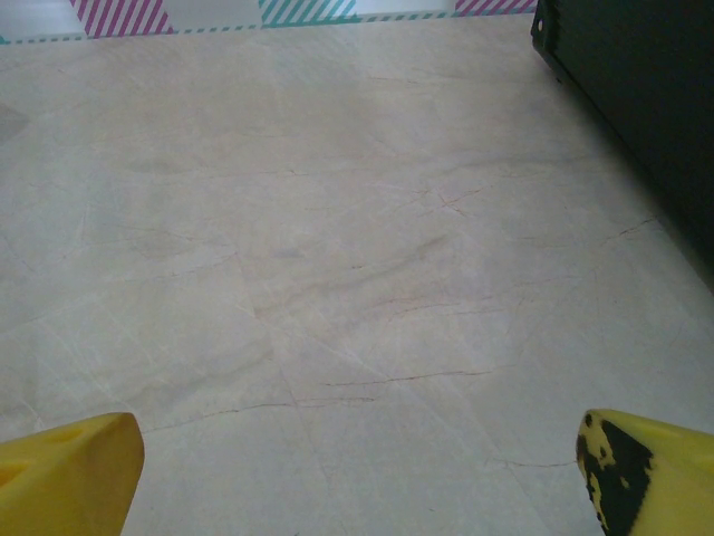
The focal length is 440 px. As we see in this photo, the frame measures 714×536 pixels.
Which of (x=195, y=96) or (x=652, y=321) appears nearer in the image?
(x=652, y=321)

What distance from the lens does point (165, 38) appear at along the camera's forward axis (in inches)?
14.89

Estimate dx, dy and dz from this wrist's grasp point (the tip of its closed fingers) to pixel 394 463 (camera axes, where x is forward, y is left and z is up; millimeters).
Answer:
(57, -13, -31)

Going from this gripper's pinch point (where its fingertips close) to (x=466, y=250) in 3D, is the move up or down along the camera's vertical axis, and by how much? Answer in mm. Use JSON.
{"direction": "up", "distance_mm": 44}

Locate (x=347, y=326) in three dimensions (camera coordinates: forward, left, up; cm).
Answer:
(18.5, 0.2, -2.4)

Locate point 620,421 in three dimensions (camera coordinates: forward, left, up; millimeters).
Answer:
(82, -51, -29)

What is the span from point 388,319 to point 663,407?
0.340 ft

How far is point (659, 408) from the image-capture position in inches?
6.05

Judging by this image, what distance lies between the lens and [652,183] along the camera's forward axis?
205mm

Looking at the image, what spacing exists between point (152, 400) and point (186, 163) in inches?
5.90

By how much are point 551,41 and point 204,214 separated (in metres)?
0.235

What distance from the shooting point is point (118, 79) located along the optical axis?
339 mm

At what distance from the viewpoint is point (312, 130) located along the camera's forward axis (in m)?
0.275

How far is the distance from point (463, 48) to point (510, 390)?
0.266 metres

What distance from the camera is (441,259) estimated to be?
0.666 ft

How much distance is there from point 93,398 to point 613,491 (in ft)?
0.585

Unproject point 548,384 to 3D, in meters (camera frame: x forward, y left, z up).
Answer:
(0.162, -0.073, -0.043)

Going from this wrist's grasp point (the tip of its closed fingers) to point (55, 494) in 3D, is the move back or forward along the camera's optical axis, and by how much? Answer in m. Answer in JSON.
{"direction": "back", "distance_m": 0.024}

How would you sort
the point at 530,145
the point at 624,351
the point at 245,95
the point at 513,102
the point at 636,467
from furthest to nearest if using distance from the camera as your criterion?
the point at 245,95 → the point at 513,102 → the point at 530,145 → the point at 624,351 → the point at 636,467

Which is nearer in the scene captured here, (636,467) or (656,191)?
(636,467)

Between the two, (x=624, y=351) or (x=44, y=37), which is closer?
(x=624, y=351)

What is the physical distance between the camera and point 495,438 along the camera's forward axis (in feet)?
0.499

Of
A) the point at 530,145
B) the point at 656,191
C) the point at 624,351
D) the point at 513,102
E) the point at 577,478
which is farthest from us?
the point at 513,102

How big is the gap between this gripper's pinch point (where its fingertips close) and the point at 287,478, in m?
0.071

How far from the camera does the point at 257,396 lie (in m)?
0.169

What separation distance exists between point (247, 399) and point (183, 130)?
0.198 meters

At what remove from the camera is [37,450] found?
74mm
